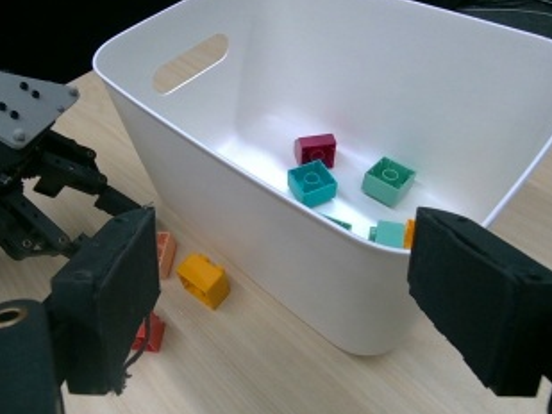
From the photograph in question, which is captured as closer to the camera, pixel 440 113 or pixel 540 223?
pixel 440 113

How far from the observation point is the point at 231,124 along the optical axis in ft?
1.291

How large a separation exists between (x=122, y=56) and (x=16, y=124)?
3.93 inches

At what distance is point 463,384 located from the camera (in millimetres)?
253

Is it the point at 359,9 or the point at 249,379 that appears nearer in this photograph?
the point at 249,379

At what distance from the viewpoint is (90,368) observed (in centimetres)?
6.8

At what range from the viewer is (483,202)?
0.295m

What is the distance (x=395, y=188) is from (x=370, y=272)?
0.171m

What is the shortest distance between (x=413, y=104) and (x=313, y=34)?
102 mm

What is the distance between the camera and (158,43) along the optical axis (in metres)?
0.290

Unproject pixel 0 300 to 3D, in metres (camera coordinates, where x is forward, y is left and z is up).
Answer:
(0.303, 0.227, -0.077)

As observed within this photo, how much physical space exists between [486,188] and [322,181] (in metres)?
0.125

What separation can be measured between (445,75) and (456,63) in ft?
0.038

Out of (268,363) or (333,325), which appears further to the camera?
(268,363)

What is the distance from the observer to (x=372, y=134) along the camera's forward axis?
1.164 feet

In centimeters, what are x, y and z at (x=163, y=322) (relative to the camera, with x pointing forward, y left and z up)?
(28.4, 8.4, -8.6)

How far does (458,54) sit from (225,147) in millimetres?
218

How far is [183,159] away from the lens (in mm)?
218

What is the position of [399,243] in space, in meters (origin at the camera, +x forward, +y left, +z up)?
(0.278, -0.085, -0.026)

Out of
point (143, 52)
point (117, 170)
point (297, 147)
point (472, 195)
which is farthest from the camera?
point (117, 170)

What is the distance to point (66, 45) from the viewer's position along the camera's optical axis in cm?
64.8

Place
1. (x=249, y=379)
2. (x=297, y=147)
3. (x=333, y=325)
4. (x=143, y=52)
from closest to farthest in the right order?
1. (x=333, y=325)
2. (x=249, y=379)
3. (x=143, y=52)
4. (x=297, y=147)

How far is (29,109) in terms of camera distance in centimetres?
20.8
